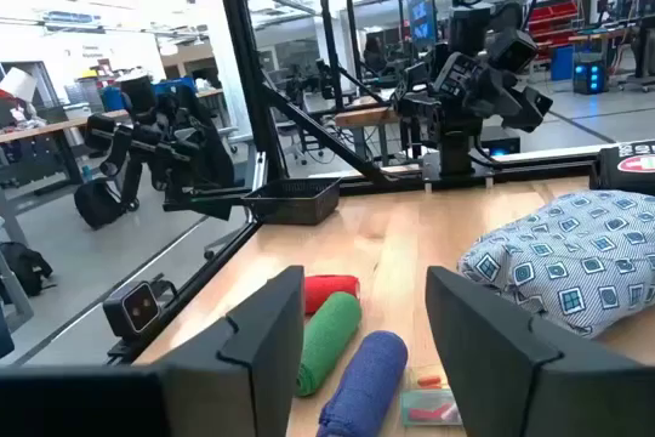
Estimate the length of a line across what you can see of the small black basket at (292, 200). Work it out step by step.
Physical size ≈ 16.6 cm
Opposite edges: (245, 201), (337, 201)
Size in pixels = 337 - 245 = 92 px
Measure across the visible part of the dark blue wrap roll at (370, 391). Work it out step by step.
Physical size ≈ 3.7 cm
Opposite edges: (342, 379), (391, 400)
Size in pixels = √((391 - 342)² + (400 - 379)²) = 53 px
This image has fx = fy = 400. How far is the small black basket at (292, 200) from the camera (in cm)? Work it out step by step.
Depth = focal length · physical size / size in pixels = 400 · 16.6 / 92 = 72.2 cm
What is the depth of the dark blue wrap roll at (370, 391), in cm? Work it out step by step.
Depth = focal length · physical size / size in pixels = 400 · 3.7 / 53 = 27.9 cm
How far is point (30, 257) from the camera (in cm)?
284.3
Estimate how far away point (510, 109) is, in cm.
52.4
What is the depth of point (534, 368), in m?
0.06
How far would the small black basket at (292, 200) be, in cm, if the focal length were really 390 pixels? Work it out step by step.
Depth = focal length · physical size / size in pixels = 390 · 16.6 / 92 = 70.4 cm
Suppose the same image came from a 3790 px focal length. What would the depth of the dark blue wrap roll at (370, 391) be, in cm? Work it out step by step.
Depth = focal length · physical size / size in pixels = 3790 · 3.7 / 53 = 264.6 cm
